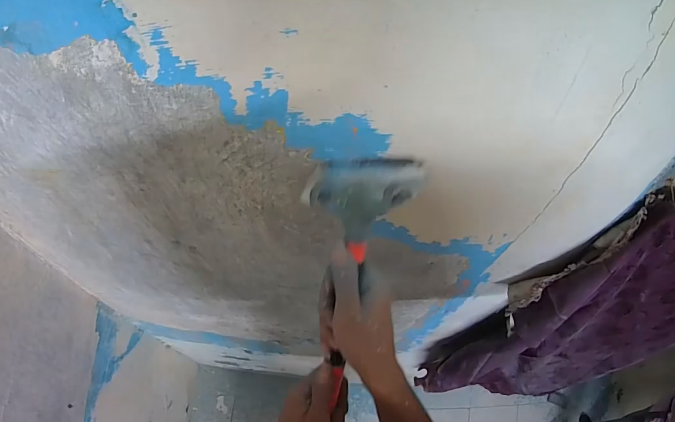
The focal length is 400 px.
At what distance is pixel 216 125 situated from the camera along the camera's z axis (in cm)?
29.3

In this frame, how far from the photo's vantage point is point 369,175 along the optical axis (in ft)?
1.061

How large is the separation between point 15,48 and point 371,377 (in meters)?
0.404

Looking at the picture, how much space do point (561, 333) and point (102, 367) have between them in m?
1.096

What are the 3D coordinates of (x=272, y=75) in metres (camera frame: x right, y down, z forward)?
(-0.040, -0.089, 0.248)

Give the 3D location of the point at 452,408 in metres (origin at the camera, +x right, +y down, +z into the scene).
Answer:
(0.650, 0.991, 1.822)

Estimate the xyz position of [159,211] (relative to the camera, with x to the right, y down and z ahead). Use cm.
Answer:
(-20.1, 0.1, 41.8)

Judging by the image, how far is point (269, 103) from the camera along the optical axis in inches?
10.57

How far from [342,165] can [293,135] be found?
0.049 meters

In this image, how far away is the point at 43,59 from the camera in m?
0.214

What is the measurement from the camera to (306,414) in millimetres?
378

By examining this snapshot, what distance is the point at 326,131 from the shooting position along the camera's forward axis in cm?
29.7

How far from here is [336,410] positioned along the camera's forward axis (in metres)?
0.409

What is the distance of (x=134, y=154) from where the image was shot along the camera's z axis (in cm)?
32.2

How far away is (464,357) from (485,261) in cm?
37.5

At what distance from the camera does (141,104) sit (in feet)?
0.876
